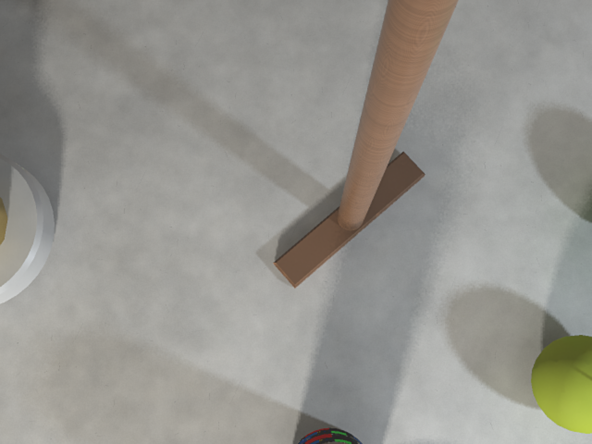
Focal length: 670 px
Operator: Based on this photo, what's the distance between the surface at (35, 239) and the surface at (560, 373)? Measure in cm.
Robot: My estimate is 45.3 cm.
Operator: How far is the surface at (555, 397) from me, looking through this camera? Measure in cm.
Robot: The camera is 53.4 cm from the surface at (555, 397).
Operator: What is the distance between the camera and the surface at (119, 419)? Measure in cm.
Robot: The depth is 59.1 cm.
